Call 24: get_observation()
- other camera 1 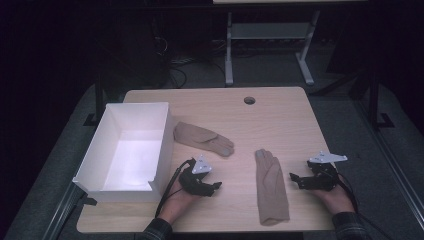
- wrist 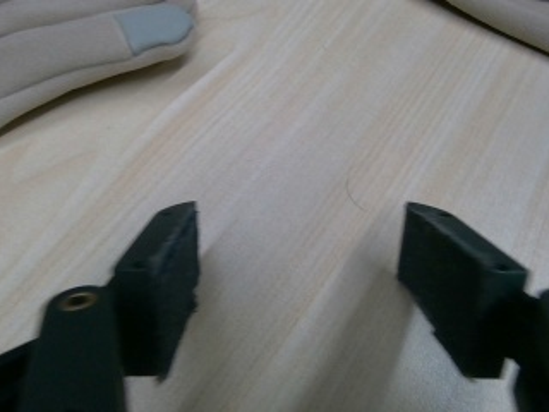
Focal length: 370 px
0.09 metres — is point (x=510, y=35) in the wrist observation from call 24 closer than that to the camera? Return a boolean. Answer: False
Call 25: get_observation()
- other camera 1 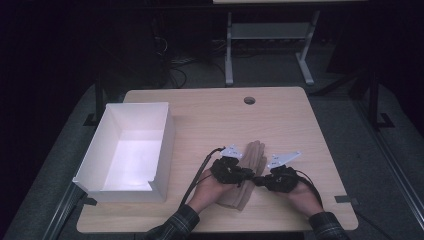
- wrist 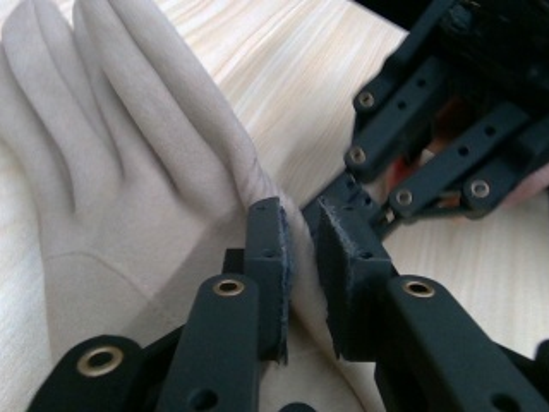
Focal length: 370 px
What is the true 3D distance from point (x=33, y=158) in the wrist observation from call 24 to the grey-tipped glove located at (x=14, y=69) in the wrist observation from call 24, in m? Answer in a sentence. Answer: The grey-tipped glove located at (x=14, y=69) in the wrist observation from call 24 lies at a distance from point (x=33, y=158) in the wrist observation from call 24 of about 0.031 metres.
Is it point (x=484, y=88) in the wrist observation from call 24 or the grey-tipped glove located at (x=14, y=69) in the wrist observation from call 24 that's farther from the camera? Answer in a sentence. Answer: Of point (x=484, y=88) in the wrist observation from call 24 and the grey-tipped glove located at (x=14, y=69) in the wrist observation from call 24, the more remote from the camera is point (x=484, y=88) in the wrist observation from call 24.
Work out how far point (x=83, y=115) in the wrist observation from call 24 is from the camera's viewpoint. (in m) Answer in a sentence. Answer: From where the picture was taken, point (x=83, y=115) in the wrist observation from call 24 is about 0.135 metres away.
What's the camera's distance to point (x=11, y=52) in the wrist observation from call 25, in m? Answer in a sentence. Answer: Point (x=11, y=52) in the wrist observation from call 25 lies at roughly 0.148 metres from the camera.
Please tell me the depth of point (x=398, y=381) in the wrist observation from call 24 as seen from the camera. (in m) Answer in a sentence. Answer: The distance between the lens and point (x=398, y=381) in the wrist observation from call 24 is 0.097 metres.
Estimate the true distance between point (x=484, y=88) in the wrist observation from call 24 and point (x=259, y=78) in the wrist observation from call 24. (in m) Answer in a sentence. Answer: The distance of point (x=484, y=88) in the wrist observation from call 24 from point (x=259, y=78) in the wrist observation from call 24 is about 0.089 metres.
